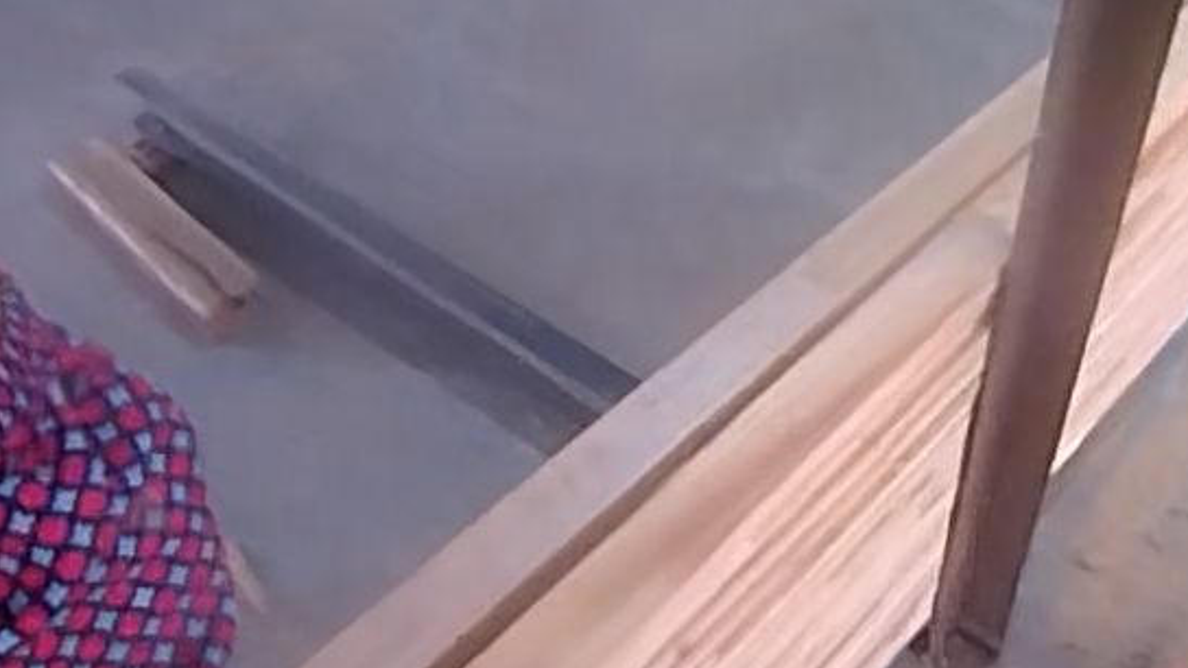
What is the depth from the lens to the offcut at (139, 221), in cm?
159.3
